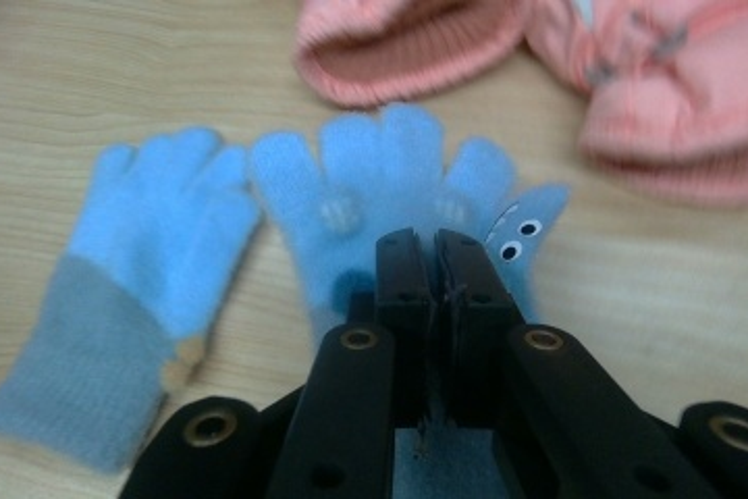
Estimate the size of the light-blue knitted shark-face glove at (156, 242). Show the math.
Real size ≈ 13.4 cm
Edge pixels: (58, 451), (209, 130)
Apparent size = sqrt((209 - 58)^2 + (451 - 130)^2) = 355 px
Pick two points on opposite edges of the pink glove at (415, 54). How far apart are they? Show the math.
Real size ≈ 8.8 cm
Edge pixels: (296, 54), (505, 54)
Apparent size = 505 - 296 = 209 px
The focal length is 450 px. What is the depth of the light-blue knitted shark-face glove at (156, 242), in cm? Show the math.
Depth = focal length * real size / apparent size = 450 * 13.4 / 355 = 17.0 cm
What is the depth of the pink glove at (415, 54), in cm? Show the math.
Depth = focal length * real size / apparent size = 450 * 8.8 / 209 = 18.9 cm
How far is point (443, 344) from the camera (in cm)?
8.3
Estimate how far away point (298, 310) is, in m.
0.165
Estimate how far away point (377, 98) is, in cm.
19.3
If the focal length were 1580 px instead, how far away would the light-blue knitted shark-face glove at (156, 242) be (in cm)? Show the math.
Depth = focal length * real size / apparent size = 1580 * 13.4 / 355 = 59.6 cm
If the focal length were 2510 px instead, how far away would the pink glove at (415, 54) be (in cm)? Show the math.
Depth = focal length * real size / apparent size = 2510 * 8.8 / 209 = 105.7 cm
